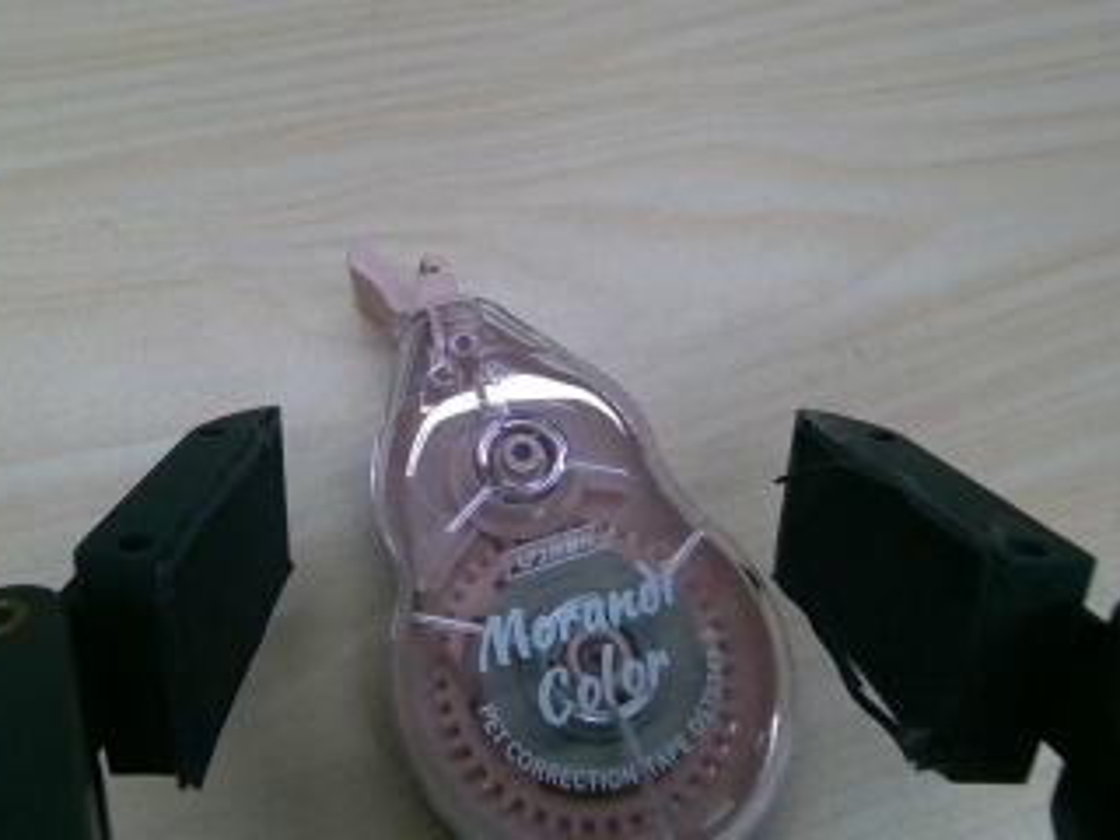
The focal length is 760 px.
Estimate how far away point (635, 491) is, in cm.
8.5
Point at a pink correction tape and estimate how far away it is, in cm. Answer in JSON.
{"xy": [589, 659], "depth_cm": 7.7}
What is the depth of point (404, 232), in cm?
13.9
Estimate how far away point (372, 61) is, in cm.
15.8
